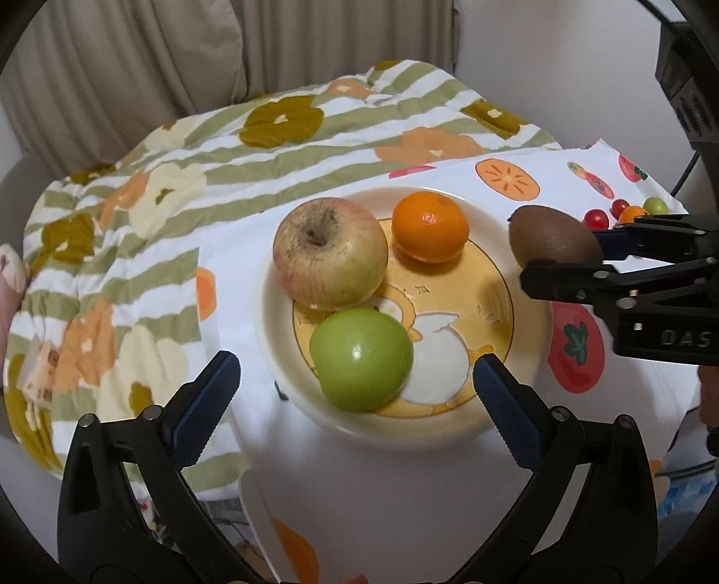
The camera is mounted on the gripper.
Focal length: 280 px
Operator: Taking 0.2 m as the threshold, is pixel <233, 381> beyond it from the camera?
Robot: Nope
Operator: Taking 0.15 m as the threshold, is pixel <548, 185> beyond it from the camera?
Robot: Yep
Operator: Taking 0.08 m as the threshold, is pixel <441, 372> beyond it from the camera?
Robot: Yep
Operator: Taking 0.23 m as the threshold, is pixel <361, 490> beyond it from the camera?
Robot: Nope
